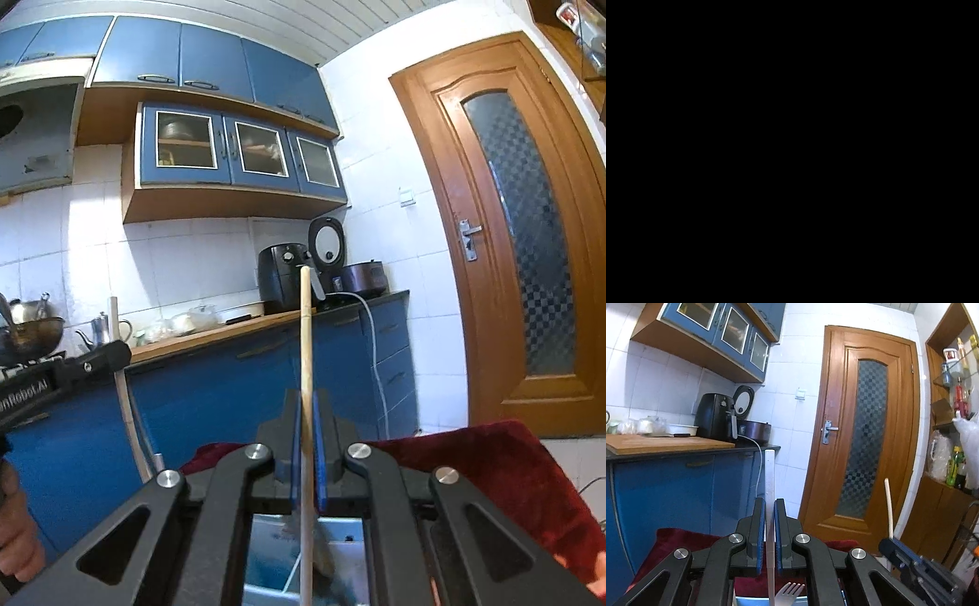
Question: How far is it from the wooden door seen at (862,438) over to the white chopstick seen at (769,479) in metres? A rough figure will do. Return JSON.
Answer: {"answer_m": 1.3}

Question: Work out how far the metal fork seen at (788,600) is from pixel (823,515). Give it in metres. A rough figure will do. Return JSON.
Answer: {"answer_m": 1.3}

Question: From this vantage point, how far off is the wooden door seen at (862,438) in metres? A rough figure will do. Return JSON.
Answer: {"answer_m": 1.3}

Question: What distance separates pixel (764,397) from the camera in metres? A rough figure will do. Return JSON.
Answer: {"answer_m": 1.5}

